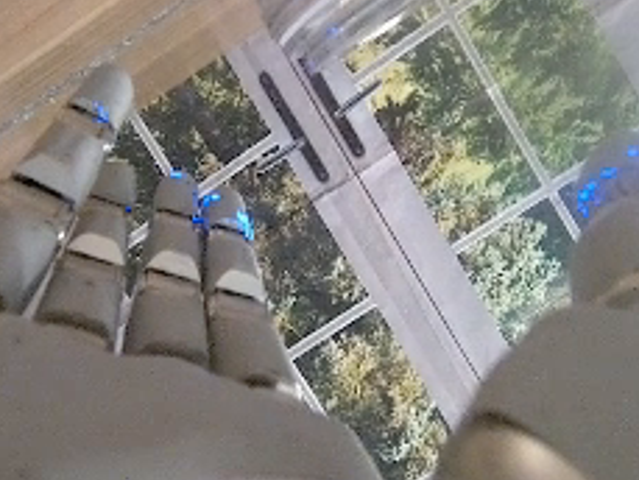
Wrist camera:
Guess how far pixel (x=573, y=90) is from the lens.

about 64.8 cm

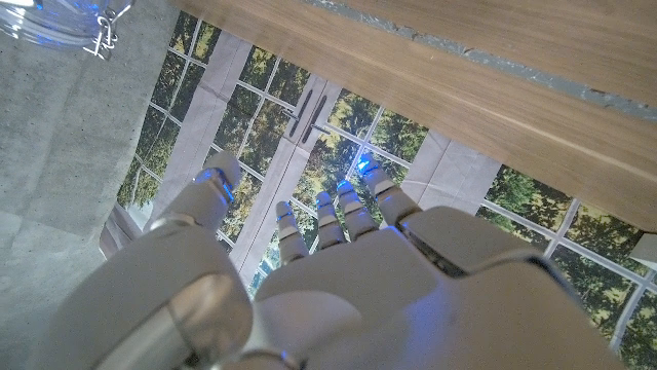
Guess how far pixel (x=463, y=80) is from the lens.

about 28.6 cm

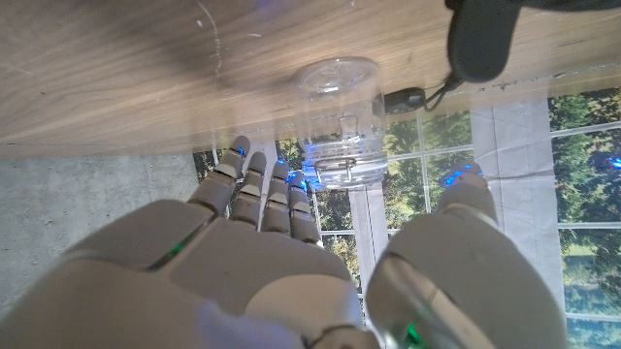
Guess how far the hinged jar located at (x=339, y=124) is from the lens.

about 17.1 cm

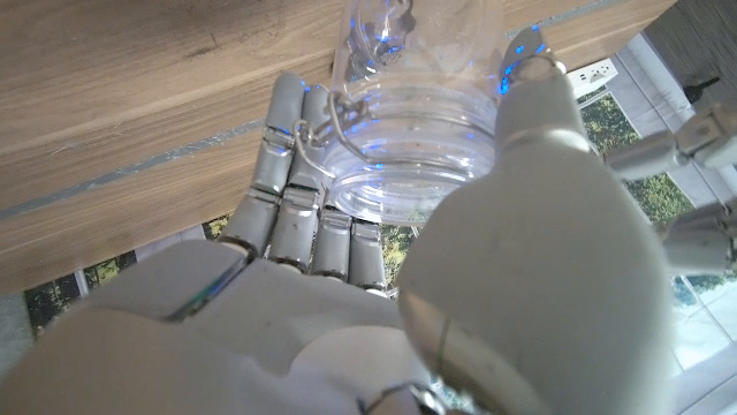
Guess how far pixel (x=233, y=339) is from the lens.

about 5.4 cm

